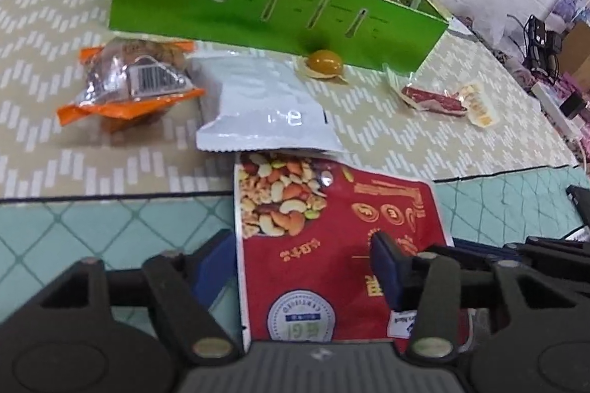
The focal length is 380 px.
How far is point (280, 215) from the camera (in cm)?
16.8
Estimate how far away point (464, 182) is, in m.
0.281
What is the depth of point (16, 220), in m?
0.117
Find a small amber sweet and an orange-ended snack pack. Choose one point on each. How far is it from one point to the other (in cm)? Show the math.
Small amber sweet: at (322, 62), depth ≈ 28.2 cm
Orange-ended snack pack: at (135, 80), depth ≈ 15.0 cm
Offset across the image ≈ 9.0 cm
Depth offset = 28.2 − 15.0 = 13.2 cm
Total distance = √(offset across the image² + depth offset²) = √(9.0² + 13.2²) = 16.0 cm
